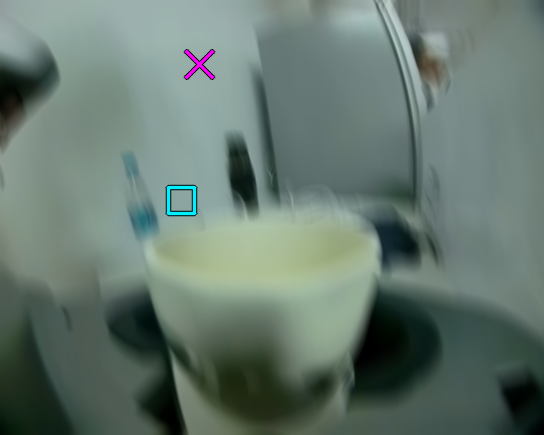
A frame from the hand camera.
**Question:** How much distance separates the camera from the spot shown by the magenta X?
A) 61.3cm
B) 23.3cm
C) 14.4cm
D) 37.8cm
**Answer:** D

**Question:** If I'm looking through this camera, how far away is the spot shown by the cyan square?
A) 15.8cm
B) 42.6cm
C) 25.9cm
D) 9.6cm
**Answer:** B

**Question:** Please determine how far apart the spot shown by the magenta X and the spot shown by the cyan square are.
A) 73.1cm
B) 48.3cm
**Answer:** B

